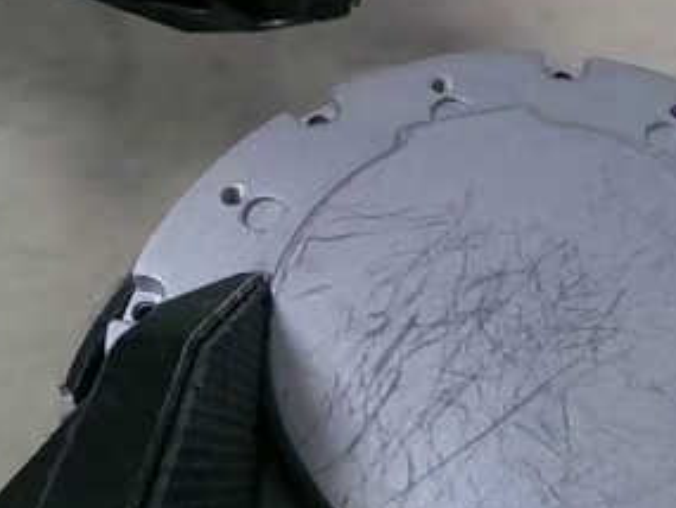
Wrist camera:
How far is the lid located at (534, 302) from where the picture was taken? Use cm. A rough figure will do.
~10 centimetres
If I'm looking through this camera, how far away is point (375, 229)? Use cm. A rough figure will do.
~11 centimetres
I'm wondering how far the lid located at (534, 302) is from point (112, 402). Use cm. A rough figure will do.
~4 centimetres
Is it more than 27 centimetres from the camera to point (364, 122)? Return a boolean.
false
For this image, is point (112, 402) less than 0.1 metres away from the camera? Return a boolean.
true
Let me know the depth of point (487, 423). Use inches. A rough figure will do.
~4 inches
